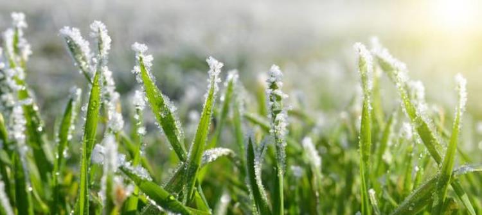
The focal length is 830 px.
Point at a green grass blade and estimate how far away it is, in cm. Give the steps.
Pixel: (202, 129)
Edge pixels: (186, 199), (217, 61)
Span in pixels = sqrt((217 - 186)^2 + (199 - 61)^2) = 141 px
True span: about 4.6 cm
Distance = focal length * true span / span in pixels = 830 * 4.6 / 141 = 27.1 cm
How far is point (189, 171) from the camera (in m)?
0.269
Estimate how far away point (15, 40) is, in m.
0.356
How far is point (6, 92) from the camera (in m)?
0.307
